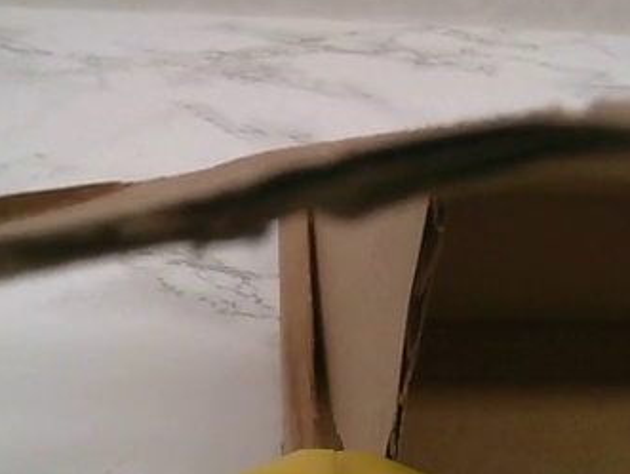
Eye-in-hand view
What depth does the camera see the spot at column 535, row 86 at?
40.4 centimetres
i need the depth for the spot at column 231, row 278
26.7 centimetres
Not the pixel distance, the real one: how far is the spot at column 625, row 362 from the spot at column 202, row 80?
24.9 centimetres
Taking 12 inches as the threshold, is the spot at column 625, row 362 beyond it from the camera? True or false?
false
